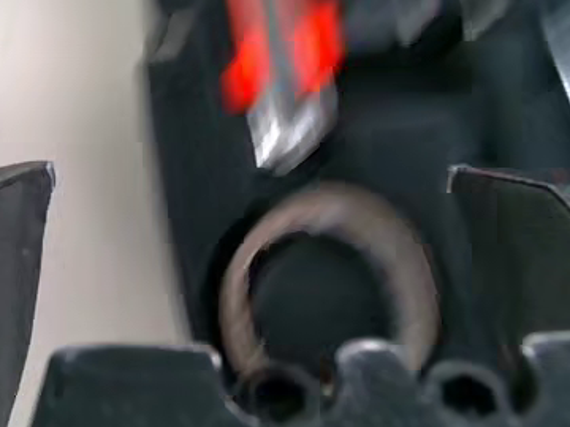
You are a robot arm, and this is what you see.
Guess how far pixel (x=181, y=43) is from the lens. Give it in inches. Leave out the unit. 6.1
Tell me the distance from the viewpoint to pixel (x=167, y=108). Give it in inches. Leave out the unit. 5.9
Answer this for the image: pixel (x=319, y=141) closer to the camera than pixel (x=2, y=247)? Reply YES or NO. NO.
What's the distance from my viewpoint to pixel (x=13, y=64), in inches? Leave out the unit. 7.0
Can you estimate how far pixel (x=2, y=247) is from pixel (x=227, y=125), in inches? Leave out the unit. 3.4
